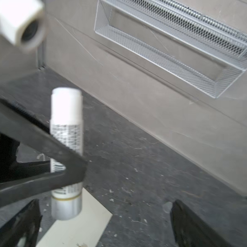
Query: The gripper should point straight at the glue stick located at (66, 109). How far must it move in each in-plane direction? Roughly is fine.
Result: I'd say 27 millimeters to the left and 52 millimeters up.
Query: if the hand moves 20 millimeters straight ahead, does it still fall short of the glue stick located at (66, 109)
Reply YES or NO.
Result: YES
